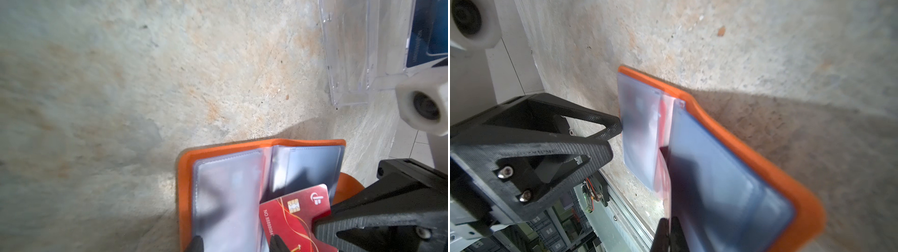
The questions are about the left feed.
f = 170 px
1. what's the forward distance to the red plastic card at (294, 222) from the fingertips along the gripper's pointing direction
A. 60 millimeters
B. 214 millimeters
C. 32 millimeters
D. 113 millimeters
C.
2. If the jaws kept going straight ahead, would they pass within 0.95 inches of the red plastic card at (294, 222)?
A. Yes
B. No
B.
